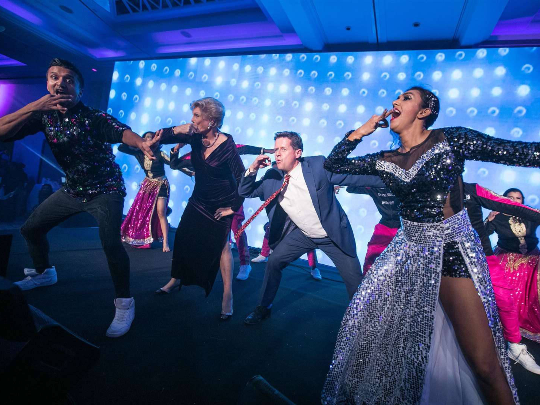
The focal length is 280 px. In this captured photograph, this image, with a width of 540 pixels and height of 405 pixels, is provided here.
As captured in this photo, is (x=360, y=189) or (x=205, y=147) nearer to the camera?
(x=205, y=147)

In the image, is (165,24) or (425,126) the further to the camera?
(165,24)

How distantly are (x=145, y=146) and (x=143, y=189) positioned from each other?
368cm

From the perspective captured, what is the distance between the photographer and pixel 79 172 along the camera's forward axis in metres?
2.23

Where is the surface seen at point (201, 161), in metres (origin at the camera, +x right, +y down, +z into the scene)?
(-0.64, -0.38, 2.68)

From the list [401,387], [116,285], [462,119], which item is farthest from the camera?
[462,119]

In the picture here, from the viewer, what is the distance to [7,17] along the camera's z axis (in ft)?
18.8

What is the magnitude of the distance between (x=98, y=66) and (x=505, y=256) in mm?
9716

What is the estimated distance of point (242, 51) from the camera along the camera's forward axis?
6265 mm

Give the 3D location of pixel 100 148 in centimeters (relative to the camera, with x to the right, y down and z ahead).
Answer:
(-136, -44, 227)

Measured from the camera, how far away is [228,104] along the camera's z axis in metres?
6.09

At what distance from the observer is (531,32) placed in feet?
14.4

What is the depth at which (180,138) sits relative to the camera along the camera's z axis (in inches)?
88.4

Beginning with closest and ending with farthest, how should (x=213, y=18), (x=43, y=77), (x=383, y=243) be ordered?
(x=383, y=243) → (x=213, y=18) → (x=43, y=77)

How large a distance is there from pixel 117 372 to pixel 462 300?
75.3 inches

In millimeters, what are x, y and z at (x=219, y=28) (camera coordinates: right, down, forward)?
(-1017, -3531, 5746)

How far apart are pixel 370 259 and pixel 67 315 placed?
3.05 metres

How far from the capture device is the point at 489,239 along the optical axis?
8.46ft

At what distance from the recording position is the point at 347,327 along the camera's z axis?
61.4 inches

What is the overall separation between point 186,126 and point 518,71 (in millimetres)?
4945

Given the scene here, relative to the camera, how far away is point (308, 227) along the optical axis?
2.50 m

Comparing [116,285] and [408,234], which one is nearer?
[408,234]

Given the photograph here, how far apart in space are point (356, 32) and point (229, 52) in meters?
2.88
